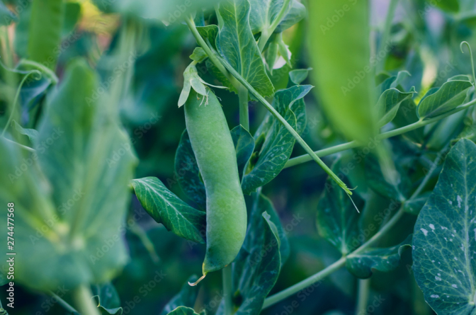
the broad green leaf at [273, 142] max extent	5.0 centimeters
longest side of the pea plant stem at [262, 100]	9.1 centimeters
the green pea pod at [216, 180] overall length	6.6 centimeters
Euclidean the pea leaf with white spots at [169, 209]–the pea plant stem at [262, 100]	5.9 centimeters
